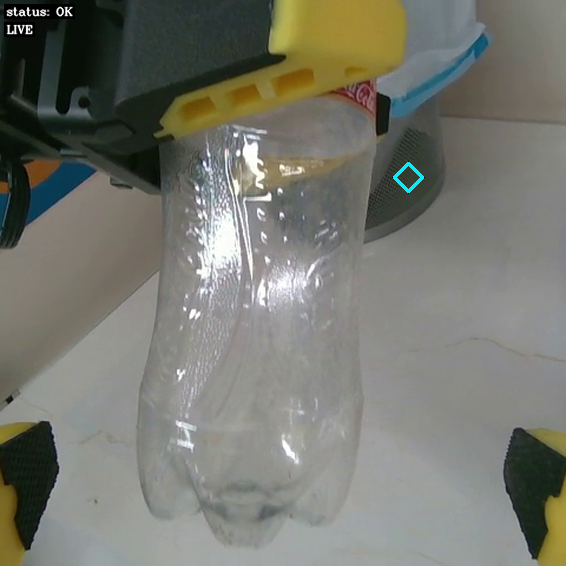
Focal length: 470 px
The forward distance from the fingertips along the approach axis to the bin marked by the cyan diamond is 0.42 metres.
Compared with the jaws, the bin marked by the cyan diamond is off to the right.
